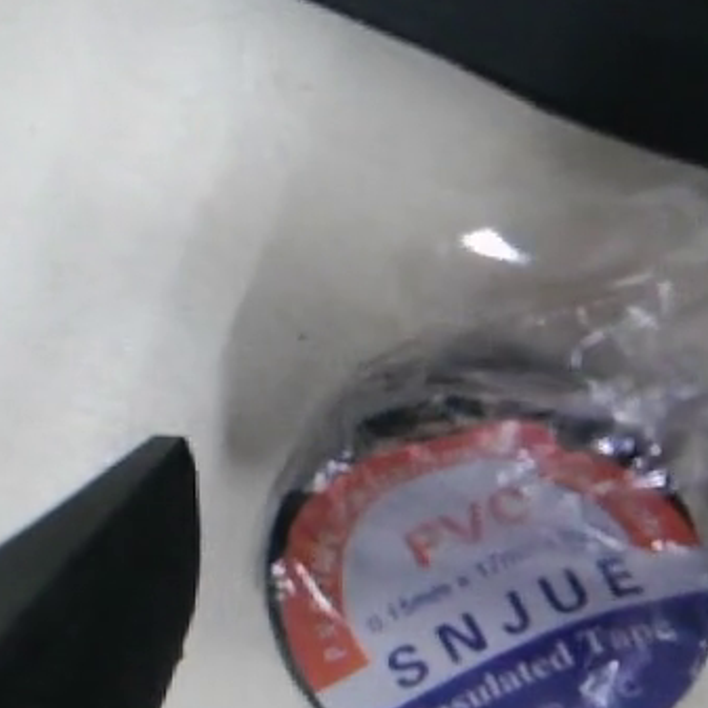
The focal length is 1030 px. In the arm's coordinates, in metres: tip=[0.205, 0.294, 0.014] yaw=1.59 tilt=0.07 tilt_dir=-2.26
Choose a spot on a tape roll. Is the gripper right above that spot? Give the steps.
Tape roll: pixel (498, 606)
Going straight down, the gripper lands at: (446, 554)
Error right in the picture ≈ 0.007 m
Error up in the picture ≈ -0.006 m
Picture right, in the arm's axes = (cos(yaw), sin(yaw)) = (cos(1.59), sin(1.59)) = (-0.019, 1.000)
Picture up, in the arm's axes = (-sin(yaw), cos(yaw)) = (-1.000, -0.019)
Move = error right × picture right + error up × picture up = 0.007 × (-0.019, 1.000) + (-0.006) × (-1.000, -0.019) = (0.006, 0.007) m
Goal = tip + move = (0.205, 0.294) + (0.006, 0.007) = (0.211, 0.301) m
Distance to move = √(0.006² + 0.007²) = 0.009 m
Lined up (within 0.02 m)? 0.009 < 0.02, so yes
